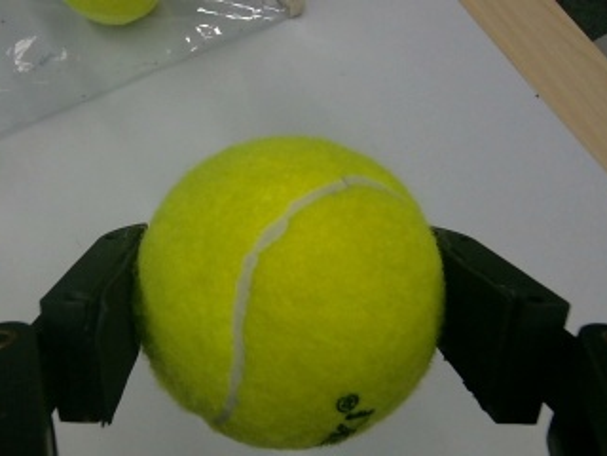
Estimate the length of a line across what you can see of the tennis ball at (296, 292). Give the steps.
Physical size ≈ 5.2 cm
Edges: (137, 292), (442, 292)
Size in pixels = 442 − 137 = 305 px
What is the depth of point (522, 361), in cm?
6.7
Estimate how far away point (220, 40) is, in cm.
25.9
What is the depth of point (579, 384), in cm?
6.0
